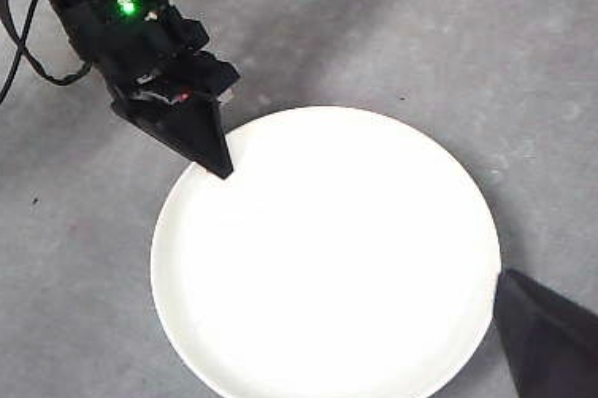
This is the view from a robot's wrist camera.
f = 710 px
the white plate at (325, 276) left or right of hand ... Right
forward distance from the fingertips along the gripper's pointing direction to the white plate ... 28.0 cm
